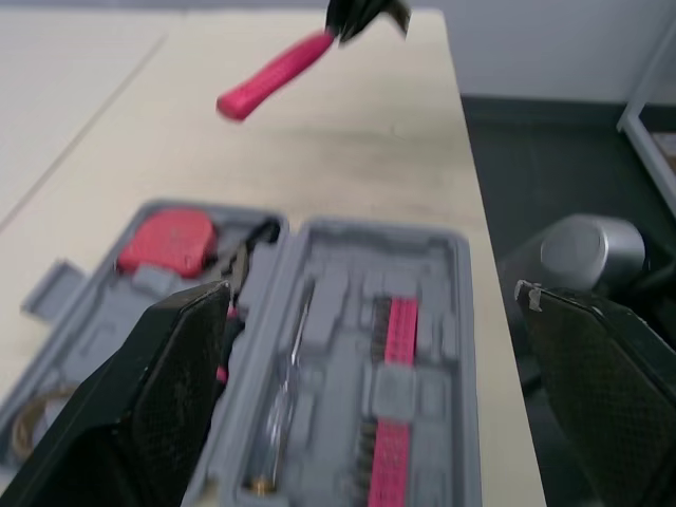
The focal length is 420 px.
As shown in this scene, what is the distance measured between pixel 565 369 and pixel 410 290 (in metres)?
0.175

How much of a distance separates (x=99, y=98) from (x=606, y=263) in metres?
0.551

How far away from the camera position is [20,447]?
0.203 metres

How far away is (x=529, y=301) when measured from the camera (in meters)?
0.098

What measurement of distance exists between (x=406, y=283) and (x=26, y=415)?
220mm

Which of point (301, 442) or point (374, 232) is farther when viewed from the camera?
point (374, 232)

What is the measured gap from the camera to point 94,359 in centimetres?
24.1

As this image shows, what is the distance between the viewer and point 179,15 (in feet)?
2.076

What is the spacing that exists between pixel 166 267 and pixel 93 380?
228 mm

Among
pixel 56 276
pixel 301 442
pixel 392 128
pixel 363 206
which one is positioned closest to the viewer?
pixel 301 442

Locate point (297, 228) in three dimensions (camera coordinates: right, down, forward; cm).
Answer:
(-3.3, -2.0, 32.7)

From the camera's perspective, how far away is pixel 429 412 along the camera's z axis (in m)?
0.222

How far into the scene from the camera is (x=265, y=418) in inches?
8.30

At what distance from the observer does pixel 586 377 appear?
75 mm

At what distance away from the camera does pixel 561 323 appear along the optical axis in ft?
0.277

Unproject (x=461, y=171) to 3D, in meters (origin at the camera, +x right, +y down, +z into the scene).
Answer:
(0.108, -0.073, 0.370)

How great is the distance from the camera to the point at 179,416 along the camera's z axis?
0.068m

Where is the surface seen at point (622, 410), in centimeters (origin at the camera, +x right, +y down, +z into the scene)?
(4.5, 2.5, 6.6)

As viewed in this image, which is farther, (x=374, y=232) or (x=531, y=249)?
(x=531, y=249)

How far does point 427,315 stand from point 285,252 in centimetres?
10.2

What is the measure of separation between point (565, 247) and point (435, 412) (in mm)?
254

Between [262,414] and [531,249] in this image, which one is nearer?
[262,414]

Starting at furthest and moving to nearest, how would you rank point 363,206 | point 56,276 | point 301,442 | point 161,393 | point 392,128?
point 392,128, point 363,206, point 56,276, point 301,442, point 161,393
